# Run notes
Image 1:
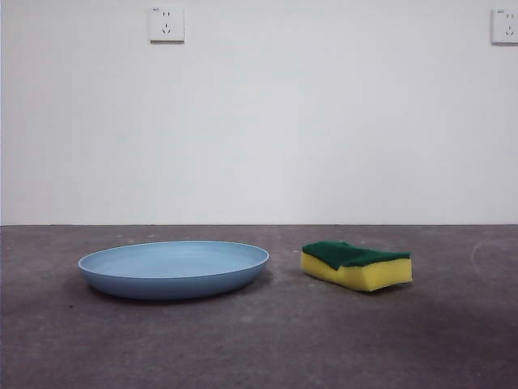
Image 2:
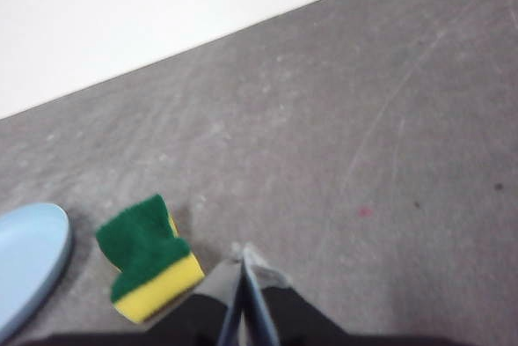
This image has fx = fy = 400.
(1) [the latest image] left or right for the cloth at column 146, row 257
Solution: Left.
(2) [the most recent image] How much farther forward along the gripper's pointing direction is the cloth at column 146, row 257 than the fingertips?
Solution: 5.8 in.
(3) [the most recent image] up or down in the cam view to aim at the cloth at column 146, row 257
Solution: Down.
